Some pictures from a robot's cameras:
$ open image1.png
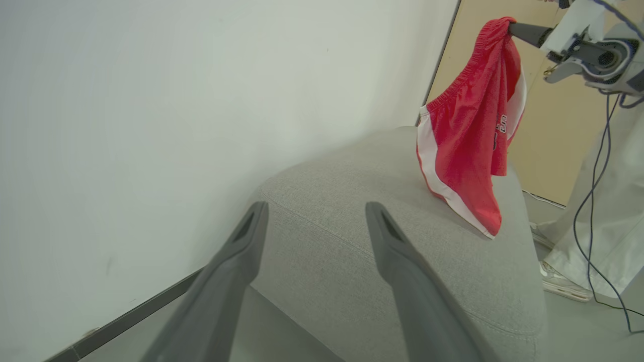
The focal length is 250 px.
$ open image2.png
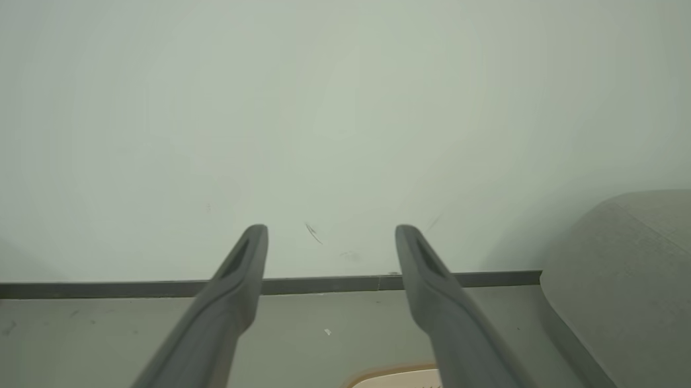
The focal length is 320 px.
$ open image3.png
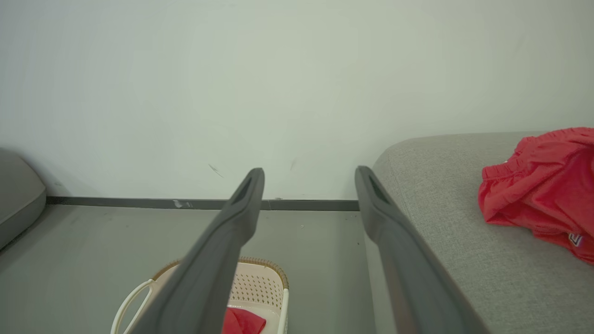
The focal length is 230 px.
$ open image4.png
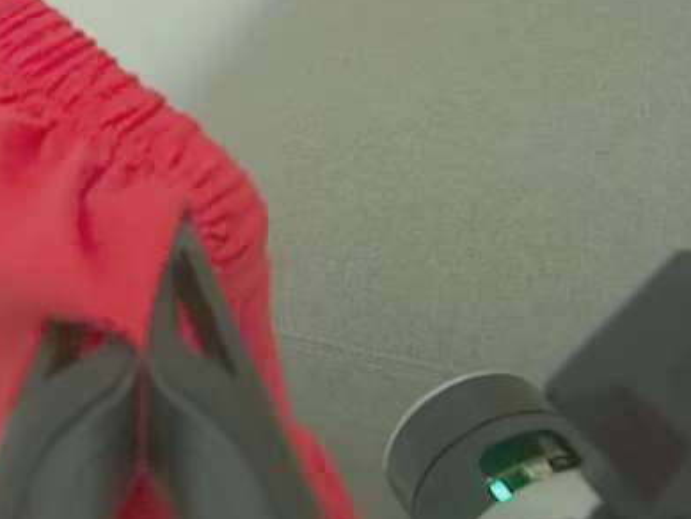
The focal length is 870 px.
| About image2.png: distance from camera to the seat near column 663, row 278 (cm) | 43.1 |
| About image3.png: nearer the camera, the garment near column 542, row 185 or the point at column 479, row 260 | garment near column 542, row 185 |
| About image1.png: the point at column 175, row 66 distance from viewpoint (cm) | 38.0 |
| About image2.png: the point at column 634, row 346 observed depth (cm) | 44.2 |
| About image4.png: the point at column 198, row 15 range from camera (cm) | 92.1 |
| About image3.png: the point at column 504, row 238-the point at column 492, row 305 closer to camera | point at column 492, row 305 |
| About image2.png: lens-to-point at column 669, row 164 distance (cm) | 63.7 |
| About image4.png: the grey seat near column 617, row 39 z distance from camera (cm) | 67.0 |
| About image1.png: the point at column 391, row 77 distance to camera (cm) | 109.1 |
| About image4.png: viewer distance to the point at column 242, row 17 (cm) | 100.3 |
